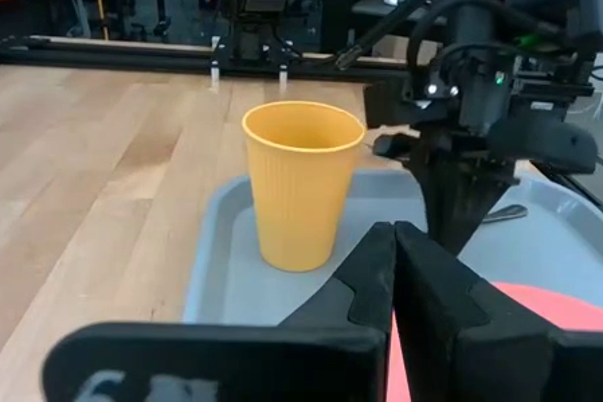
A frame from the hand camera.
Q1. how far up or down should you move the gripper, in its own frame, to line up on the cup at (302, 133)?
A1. You'd move 1.4 in down.

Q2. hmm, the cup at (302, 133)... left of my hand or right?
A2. Left, I think.

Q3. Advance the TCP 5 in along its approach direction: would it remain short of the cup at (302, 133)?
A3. yes

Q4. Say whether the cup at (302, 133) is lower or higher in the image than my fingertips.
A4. The cup at (302, 133) is higher in the image.

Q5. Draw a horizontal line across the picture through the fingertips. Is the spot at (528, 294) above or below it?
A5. The spot at (528, 294) appears below the fingertips in the picture.

